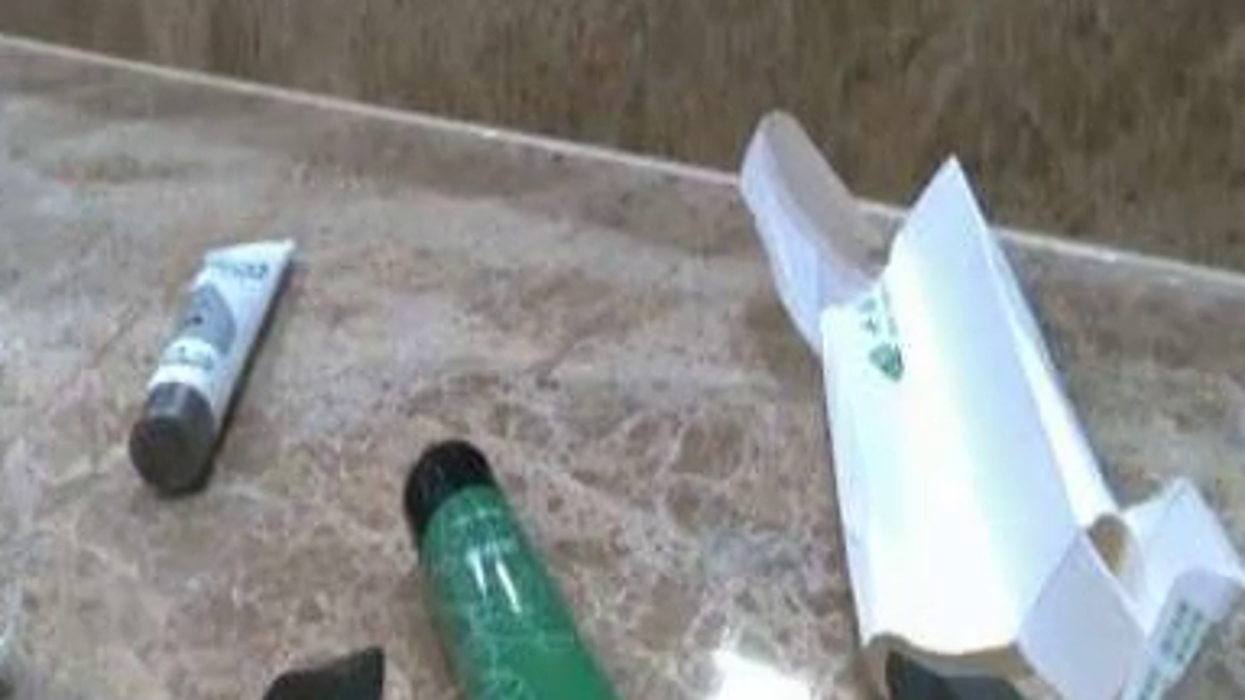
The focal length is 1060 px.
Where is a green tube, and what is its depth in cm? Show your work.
Pixel: (517, 633)
Edge pixels: (454, 673), (567, 610)
Size in the image = sqrt((567 - 454)^2 + (673 - 610)^2) = 129 px
Real size ≈ 2.6 cm
Depth = focal length * real size / size in the image = 1060 * 2.6 / 129 = 21.4 cm
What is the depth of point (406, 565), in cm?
27.7
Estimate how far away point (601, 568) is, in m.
0.268
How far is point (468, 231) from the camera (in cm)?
41.0
